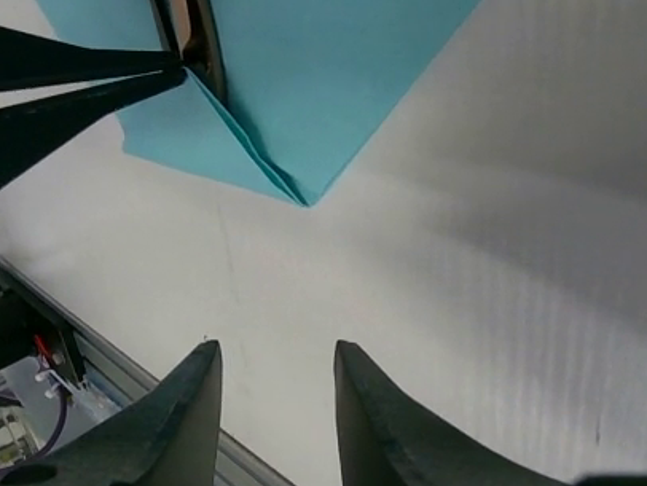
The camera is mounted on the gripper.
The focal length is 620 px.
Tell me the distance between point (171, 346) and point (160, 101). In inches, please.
6.5
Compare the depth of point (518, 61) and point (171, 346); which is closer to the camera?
point (518, 61)
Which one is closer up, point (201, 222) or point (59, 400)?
point (201, 222)
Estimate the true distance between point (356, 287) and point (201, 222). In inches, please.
3.7
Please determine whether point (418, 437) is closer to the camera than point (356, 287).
Yes
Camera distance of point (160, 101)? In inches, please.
9.9
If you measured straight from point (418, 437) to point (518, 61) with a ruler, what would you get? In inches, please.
3.5
